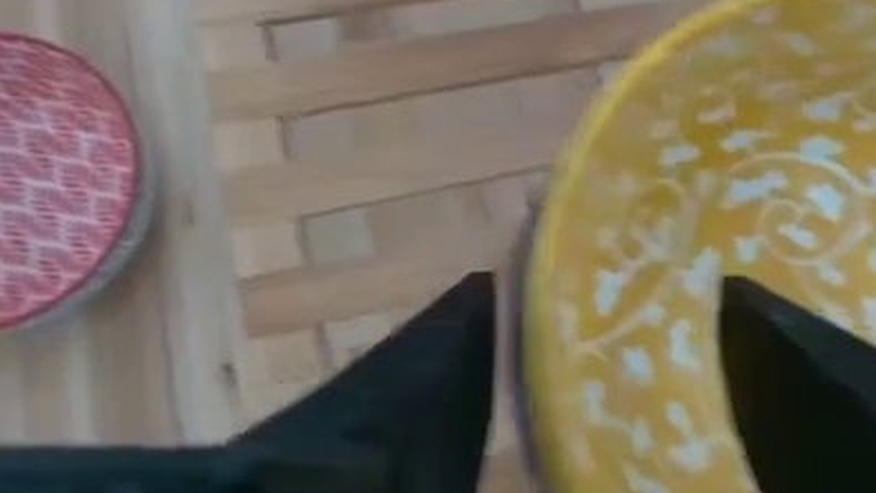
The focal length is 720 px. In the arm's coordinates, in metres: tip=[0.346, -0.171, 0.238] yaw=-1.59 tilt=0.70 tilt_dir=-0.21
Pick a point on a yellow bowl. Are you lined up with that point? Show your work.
Yellow bowl: pixel (868, 257)
Where the gripper would land, going straight down: (479, 387)
Error right in the picture: about 0.068 m
Error up in the picture: about 0.018 m
Picture right, in the arm's axes = (cos(yaw), sin(yaw)) = (cos(-1.59), sin(-1.59)) = (-0.019, -1.000)
Picture up, in the arm's axes = (-sin(yaw), cos(yaw)) = (1.000, -0.019)
Move = error right * picture right + error up * picture up = 0.068 * (-0.019, -1.000) + 0.018 * (1.000, -0.019) = (0.017, -0.068) m
Target = tip + move = (0.346, -0.171) + (0.017, -0.068) = (0.363, -0.239) m
Length of the move = sqrt(0.017^2 + (-0.068)^2) = 0.070 m
Lined up (within 0.02 m)? 0.070 >= 0.02, so no
